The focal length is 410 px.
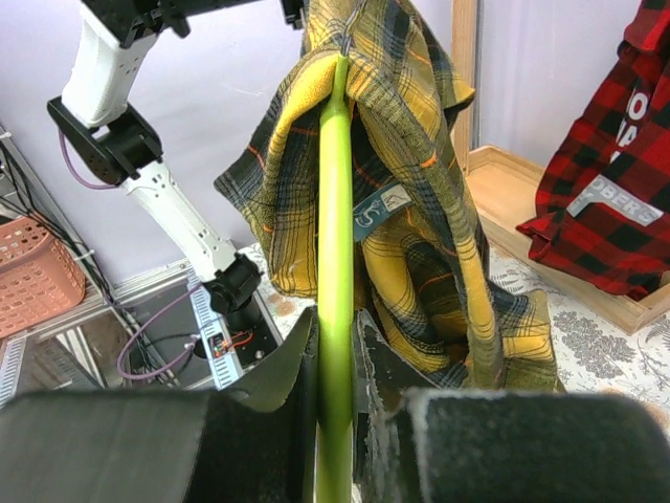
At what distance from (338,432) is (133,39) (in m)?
0.450

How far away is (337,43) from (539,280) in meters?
0.710

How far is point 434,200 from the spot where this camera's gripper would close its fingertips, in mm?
57

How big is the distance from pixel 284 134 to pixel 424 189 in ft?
0.187

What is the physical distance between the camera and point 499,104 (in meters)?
1.040

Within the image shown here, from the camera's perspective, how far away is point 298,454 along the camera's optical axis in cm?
7.1

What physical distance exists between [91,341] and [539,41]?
114.6 centimetres

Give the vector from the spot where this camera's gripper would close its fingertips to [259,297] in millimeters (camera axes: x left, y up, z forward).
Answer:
(160, -64, 682)

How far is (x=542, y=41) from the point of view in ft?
2.816

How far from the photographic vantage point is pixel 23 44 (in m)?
0.656

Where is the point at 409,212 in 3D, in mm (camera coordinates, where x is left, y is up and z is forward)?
(-32, 19, 182)

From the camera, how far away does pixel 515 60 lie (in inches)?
36.94

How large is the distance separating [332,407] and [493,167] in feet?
3.465

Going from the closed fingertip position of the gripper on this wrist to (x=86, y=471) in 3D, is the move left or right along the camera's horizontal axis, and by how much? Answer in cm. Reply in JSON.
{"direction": "left", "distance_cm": 1.8}

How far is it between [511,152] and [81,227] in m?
1.033

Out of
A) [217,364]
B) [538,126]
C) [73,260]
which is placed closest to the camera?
[217,364]

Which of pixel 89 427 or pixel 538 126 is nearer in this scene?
pixel 89 427

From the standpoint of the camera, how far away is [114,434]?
3.2 cm

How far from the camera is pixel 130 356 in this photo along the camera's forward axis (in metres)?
0.771

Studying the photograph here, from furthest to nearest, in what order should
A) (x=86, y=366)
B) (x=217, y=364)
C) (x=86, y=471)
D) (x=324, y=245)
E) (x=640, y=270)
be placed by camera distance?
1. (x=86, y=366)
2. (x=217, y=364)
3. (x=640, y=270)
4. (x=324, y=245)
5. (x=86, y=471)

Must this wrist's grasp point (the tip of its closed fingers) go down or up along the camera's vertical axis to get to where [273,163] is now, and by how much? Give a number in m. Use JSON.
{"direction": "up", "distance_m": 0.053}

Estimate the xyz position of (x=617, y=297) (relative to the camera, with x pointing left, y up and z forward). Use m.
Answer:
(-0.420, -0.062, 0.611)

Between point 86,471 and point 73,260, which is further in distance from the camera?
point 73,260

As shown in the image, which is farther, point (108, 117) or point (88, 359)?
point (88, 359)

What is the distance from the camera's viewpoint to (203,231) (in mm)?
640

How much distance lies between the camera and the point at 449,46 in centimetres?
100.4

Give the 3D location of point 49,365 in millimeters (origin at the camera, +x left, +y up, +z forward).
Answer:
(570, -215, 799)
